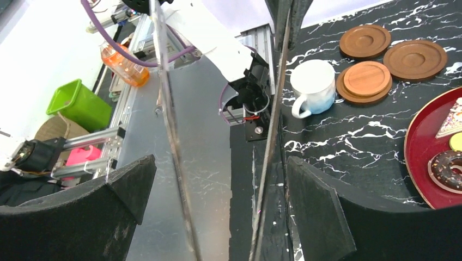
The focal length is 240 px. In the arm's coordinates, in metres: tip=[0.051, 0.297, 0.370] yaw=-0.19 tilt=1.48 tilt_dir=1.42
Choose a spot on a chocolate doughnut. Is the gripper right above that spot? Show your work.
Chocolate doughnut: at (447, 161)
Going straight down, the gripper lands at: (302, 244)
Error right in the image: about 0.248 m
Error up in the image: about 0.097 m
Image right, in the arm's axes = (cos(yaw), sin(yaw)) = (cos(-0.19), sin(-0.19)) = (0.982, -0.189)
Image up, in the arm's axes = (-sin(yaw), cos(yaw)) = (0.189, 0.982)
Move = error right * image right + error up * image up = 0.248 * (0.982, -0.189) + 0.097 * (0.189, 0.982) = (0.262, 0.048) m
Goal = tip + move = (0.051, 0.297) + (0.262, 0.048) = (0.313, 0.345) m
Distance to move = sqrt(0.262^2 + 0.048^2) = 0.266 m
Lined up (within 0.02 m)? 0.266 >= 0.02, so no
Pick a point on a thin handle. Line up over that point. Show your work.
Thin handle: at (301, 100)
Going straight down, the gripper lands at: (302, 244)
Error right in the image: about 0.055 m
Error up in the image: about 0.250 m
Image right, in the arm's axes = (cos(yaw), sin(yaw)) = (cos(-0.19), sin(-0.19)) = (0.982, -0.189)
Image up, in the arm's axes = (-sin(yaw), cos(yaw)) = (0.189, 0.982)
Move = error right * image right + error up * image up = 0.055 * (0.982, -0.189) + 0.250 * (0.189, 0.982) = (0.101, 0.235) m
Goal = tip + move = (0.051, 0.297) + (0.101, 0.235) = (0.152, 0.532) m
Distance to move = sqrt(0.101^2 + 0.235^2) = 0.256 m
Lined up before the move (within 0.02 m)? 0.256 >= 0.02, so no
